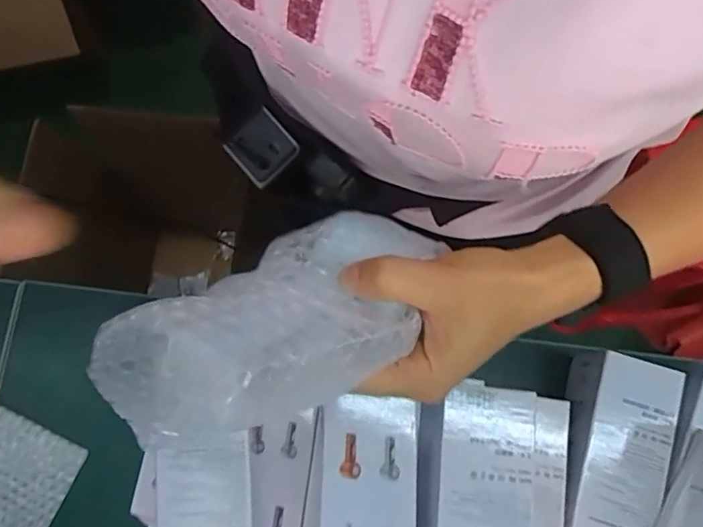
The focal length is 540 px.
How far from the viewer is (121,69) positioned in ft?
3.43

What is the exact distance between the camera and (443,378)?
0.891ft

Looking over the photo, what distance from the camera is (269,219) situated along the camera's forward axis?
751 mm

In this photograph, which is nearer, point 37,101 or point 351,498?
point 351,498

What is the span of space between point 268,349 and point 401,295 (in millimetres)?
83

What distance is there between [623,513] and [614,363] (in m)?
0.13

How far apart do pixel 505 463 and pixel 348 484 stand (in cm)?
12.0

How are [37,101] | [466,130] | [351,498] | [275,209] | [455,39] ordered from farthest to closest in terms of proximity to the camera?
[37,101] → [275,209] → [351,498] → [466,130] → [455,39]

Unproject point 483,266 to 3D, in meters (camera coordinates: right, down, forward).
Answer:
(0.062, 0.002, 0.265)

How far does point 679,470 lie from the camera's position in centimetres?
48.9

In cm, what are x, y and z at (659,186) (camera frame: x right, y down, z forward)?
(16.3, -4.1, 30.4)

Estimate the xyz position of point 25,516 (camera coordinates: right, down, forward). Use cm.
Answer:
(-31.4, 24.4, 48.2)

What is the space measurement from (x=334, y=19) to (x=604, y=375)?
0.44 m

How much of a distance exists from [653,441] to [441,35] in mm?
468

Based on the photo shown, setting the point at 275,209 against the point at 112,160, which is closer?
the point at 275,209

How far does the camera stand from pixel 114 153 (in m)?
1.06

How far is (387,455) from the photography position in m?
0.40

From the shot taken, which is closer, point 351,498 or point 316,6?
point 316,6

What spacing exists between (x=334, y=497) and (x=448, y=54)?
327mm

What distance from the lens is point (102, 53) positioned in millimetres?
1015

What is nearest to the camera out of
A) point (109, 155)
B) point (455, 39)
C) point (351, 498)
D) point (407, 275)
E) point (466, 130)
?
point (455, 39)

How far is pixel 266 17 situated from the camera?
7.87 inches

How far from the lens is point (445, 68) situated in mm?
183
